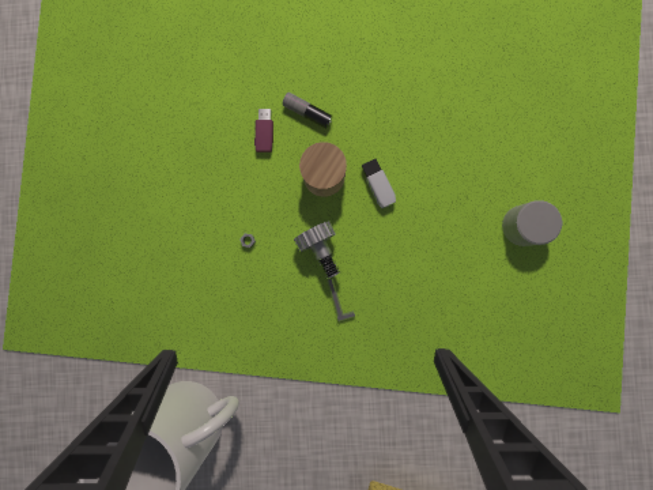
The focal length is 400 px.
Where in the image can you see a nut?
(244, 237)

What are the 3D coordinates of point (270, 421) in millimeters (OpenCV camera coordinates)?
(-56, 174, 394)

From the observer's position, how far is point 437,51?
0.40 metres

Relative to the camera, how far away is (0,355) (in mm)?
402

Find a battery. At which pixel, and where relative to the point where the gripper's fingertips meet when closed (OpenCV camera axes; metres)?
(306, 110), offset (-0.014, -0.163, 0.274)

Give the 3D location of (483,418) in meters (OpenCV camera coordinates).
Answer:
(0.036, 0.040, 0.094)

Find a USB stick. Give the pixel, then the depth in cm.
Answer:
[264, 132], 39.4 cm

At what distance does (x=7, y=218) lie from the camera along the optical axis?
1.339ft

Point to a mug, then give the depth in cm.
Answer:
(173, 433), 29.9 cm

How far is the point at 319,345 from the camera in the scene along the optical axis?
39.4 centimetres

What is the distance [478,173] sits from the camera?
1.307ft

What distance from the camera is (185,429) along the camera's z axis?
316 mm

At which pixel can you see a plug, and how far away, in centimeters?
(378, 184), 38.7 centimeters

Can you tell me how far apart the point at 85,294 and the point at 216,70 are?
0.876 feet

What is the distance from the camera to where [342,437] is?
0.39 meters

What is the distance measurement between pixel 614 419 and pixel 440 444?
163 mm

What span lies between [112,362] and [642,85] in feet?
1.94

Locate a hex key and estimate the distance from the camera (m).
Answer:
[338,302], 0.390 m

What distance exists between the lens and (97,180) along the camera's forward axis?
0.41 meters

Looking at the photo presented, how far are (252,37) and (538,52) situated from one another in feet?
0.93
